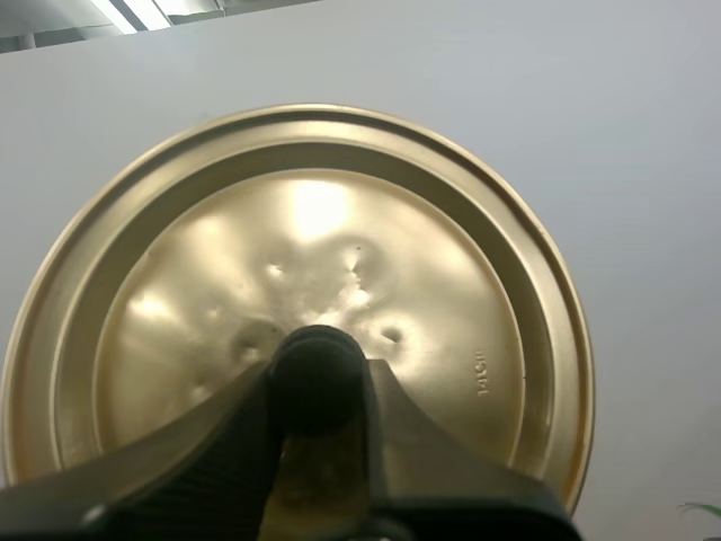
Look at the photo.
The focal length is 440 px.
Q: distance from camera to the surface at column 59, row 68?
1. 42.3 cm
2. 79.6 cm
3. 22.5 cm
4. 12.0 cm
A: 1. 42.3 cm
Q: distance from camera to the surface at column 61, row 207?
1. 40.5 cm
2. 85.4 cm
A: 1. 40.5 cm
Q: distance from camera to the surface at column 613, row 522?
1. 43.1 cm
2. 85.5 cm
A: 1. 43.1 cm
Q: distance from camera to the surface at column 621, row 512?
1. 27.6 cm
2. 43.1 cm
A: 2. 43.1 cm
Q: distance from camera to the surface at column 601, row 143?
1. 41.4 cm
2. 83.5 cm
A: 1. 41.4 cm
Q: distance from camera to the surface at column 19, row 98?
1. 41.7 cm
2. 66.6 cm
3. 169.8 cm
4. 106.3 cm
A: 1. 41.7 cm
